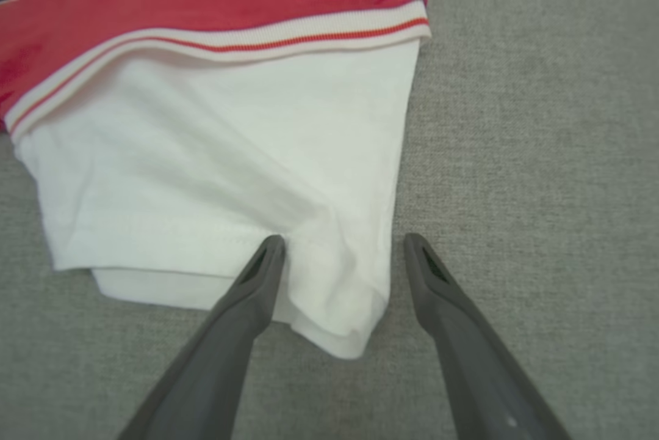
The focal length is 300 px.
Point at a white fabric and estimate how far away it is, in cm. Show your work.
Position in the image: (198, 156)
Opposite edges: (17, 156), (393, 200)
Apparent size = sqrt((393 - 17)^2 + (200 - 156)^2) = 379 px
Actual size ≈ 13.1 cm
Depth = focal length * actual size / apparent size = 300 * 13.1 / 379 = 10.4 cm
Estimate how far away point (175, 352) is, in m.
0.098
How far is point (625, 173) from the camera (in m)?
0.106
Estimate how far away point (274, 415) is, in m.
0.094
